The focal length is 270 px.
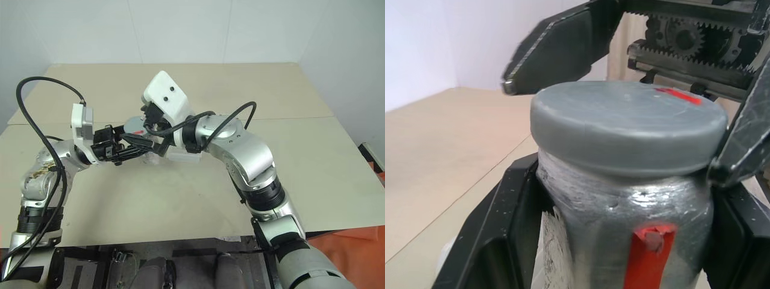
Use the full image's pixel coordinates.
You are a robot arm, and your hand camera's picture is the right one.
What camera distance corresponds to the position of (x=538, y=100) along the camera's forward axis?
0.069m

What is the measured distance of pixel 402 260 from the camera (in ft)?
0.863

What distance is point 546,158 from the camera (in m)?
0.070

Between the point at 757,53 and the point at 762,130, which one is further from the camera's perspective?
the point at 757,53

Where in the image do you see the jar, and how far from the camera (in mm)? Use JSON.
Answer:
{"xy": [630, 232], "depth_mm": 63}

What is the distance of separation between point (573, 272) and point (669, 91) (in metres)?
0.060

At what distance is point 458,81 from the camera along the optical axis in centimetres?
78.8

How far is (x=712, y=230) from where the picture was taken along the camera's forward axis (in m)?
0.071

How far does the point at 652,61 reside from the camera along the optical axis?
133mm

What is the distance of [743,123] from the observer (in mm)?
63

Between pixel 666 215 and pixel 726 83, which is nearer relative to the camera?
pixel 666 215

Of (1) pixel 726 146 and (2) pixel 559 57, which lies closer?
(1) pixel 726 146

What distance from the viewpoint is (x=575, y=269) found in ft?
0.244

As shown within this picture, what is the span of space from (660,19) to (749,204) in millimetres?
92

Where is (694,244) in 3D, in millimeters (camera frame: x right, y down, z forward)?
(29, 25, 67)

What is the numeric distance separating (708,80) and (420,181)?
388 millimetres

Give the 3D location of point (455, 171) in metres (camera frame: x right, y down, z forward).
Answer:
(-0.177, 0.040, 0.401)

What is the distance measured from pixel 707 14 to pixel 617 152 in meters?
0.083
